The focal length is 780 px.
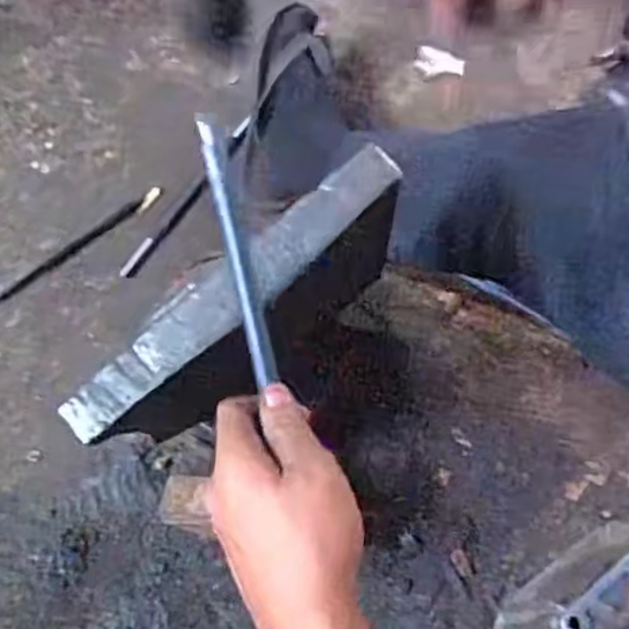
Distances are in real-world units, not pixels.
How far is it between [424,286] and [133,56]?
20.86 inches

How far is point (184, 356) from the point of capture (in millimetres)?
542

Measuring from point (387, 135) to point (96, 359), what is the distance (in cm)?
46.7

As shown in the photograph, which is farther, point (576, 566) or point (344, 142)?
point (344, 142)

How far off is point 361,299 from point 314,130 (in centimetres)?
23.0

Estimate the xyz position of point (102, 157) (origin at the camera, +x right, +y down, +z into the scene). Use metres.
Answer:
(-0.279, -0.203, 1.041)

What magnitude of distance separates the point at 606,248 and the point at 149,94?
0.634m

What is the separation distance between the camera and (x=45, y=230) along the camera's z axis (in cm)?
98.9

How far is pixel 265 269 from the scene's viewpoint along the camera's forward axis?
0.565 metres

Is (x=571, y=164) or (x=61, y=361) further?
(x=571, y=164)

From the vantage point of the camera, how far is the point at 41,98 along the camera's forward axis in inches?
42.93

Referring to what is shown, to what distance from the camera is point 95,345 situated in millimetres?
918

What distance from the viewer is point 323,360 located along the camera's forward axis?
0.936 meters

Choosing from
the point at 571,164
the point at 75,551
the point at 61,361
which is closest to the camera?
the point at 75,551

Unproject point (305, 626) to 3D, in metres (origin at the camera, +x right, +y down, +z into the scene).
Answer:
(-0.004, 0.138, 0.332)

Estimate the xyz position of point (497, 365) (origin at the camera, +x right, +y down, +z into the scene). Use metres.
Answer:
(0.217, 0.063, 0.940)

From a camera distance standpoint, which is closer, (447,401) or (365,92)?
(447,401)

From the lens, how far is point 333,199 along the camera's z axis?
1.938 ft

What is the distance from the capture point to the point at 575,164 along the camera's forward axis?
1007 millimetres

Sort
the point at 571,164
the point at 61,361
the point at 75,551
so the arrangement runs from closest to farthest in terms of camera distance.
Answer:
the point at 75,551, the point at 61,361, the point at 571,164

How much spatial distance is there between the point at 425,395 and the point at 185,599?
0.362 metres

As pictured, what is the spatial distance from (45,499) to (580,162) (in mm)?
751

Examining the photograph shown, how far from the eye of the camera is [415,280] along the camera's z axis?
37.92 inches
